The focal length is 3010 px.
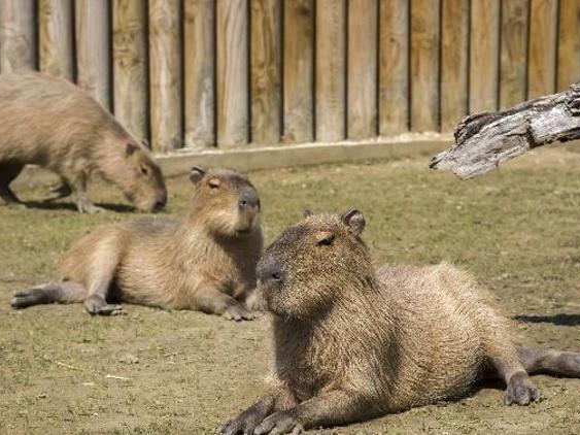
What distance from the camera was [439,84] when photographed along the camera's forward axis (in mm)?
22687

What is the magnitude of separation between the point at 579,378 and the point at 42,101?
8923 mm

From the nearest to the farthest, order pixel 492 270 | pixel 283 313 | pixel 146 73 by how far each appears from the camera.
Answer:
pixel 283 313 < pixel 492 270 < pixel 146 73

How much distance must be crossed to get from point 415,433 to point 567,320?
11.2ft

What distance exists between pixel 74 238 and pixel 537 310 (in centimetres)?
459

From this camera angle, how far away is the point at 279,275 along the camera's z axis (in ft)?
31.0

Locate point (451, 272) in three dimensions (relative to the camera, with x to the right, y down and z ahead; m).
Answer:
(0.59, 0.20, 11.07)

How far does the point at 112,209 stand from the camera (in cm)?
2003

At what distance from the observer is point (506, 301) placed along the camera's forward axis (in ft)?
44.8

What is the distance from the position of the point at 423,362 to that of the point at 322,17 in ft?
38.7

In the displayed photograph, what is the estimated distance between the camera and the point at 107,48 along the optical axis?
20440 millimetres

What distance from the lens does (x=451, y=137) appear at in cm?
2231

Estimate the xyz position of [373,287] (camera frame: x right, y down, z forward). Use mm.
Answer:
(274, 228, 9879)

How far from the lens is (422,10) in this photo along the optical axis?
73.1 feet

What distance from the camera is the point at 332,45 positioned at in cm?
2180

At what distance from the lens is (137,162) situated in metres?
19.7

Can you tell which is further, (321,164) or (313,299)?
(321,164)

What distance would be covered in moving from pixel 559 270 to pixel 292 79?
22.5ft

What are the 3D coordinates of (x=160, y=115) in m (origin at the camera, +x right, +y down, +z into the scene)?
(-0.91, -0.71, 20.99)

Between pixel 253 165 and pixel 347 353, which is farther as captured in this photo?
pixel 253 165

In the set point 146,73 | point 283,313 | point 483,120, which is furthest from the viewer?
point 146,73

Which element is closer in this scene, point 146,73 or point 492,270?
point 492,270

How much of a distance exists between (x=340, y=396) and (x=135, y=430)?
0.67 metres
